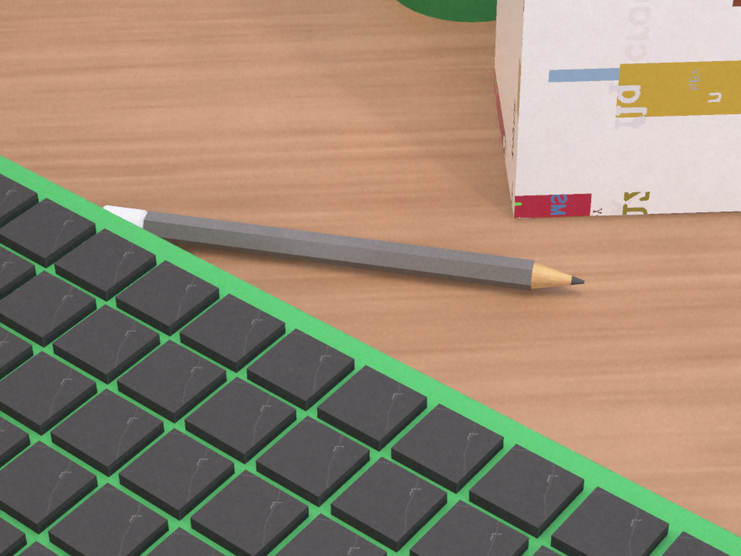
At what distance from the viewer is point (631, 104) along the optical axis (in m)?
0.42

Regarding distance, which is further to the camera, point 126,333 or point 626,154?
point 626,154

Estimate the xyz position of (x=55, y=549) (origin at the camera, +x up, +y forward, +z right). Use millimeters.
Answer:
(-51, 343, -60)

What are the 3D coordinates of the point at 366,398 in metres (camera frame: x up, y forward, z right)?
(-0.025, 0.369, -0.001)

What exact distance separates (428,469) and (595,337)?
7.1cm

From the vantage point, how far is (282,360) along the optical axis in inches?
14.89

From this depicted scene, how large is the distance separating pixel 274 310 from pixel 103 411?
0.157ft

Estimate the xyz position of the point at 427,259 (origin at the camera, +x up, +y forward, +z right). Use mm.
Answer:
(4, 420, 13)

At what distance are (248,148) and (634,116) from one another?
103 millimetres

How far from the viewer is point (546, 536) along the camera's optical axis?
1.127 ft

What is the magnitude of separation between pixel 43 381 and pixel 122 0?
7.09 inches

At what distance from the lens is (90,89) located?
48.8cm

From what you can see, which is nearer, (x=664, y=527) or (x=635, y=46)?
(x=664, y=527)

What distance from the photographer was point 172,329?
1.275ft

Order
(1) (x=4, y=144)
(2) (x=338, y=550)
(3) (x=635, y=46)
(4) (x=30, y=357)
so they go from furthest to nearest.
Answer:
1. (1) (x=4, y=144)
2. (3) (x=635, y=46)
3. (4) (x=30, y=357)
4. (2) (x=338, y=550)

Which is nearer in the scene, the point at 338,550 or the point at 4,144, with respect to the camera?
the point at 338,550

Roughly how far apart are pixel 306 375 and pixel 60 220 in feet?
0.26

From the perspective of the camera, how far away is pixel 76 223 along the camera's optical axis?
415 mm

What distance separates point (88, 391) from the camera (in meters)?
0.37

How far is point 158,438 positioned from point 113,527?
1.09 inches

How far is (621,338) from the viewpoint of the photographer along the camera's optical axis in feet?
1.34

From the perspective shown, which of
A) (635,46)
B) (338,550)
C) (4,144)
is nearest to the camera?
(338,550)

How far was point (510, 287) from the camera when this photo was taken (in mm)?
420
